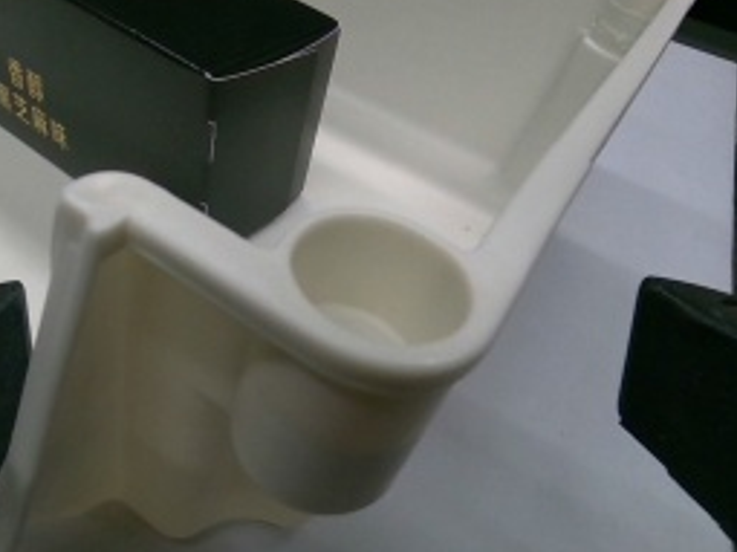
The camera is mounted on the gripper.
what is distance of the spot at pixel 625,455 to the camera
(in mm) 161 mm
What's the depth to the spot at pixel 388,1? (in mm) 221 mm
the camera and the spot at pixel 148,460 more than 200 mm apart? no
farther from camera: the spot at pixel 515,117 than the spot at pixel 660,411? yes
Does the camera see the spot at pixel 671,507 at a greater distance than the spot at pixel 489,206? no
